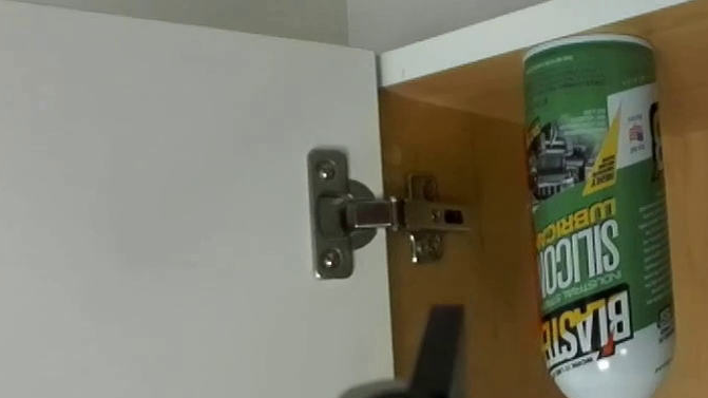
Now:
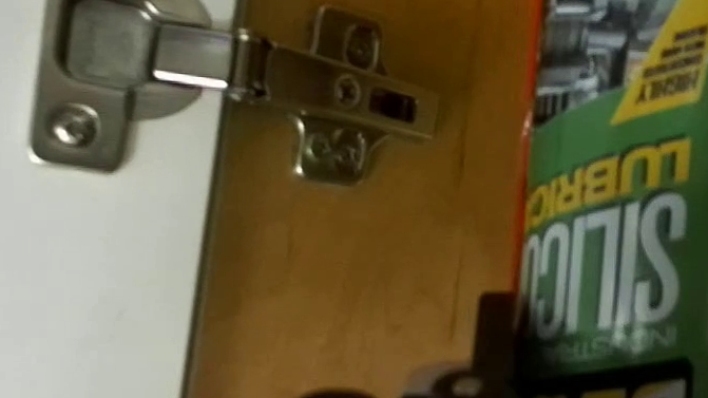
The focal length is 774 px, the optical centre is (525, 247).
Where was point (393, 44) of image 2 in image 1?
[441, 185]
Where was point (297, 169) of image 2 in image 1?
[413, 259]
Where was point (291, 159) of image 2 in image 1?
[410, 255]
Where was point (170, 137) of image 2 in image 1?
[367, 255]
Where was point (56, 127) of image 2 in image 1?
[325, 260]
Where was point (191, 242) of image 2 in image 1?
[383, 303]
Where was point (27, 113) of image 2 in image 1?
[311, 256]
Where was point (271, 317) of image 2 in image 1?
[415, 337]
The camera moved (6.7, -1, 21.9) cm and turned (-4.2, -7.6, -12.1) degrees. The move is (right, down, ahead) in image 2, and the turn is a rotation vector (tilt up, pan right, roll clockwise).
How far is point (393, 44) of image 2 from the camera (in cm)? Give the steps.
Match in image 1: (441, 185)
Lens distortion: small
Corrected for the turn = (441, 185) rotated by (4.2, 7.6, 12.1) degrees = (564, 123)
Shift in x = 564 − 393 = 171 px
Pixels from centre = 564 − 525 = 39 px
Depth = (focal length × move right − pixels from centre × move ahead) / shift = (774 × 6.7 − 39 × 21.9) / 171 = (5185.8 − 854.1) / 171 = 4331.7 / 171 = 25.3 cm
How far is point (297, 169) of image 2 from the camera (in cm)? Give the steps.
Match in image 1: (413, 259)
Lens distortion: small
Corrected for the turn = (413, 259) rotated by (4.2, 7.6, 12.1) degrees = (522, 190)
Shift in x = 522 − 297 = 225 px
Pixels from centre = 522 − 525 = -3 px
Depth = (focal length × move right − pixels from centre × move ahead) / shift = (774 × 6.7 − (-3) × 21.9) / 225 = (5185.8 − (-65.7)) / 225 = 5251.5 / 225 = 23.3 cm
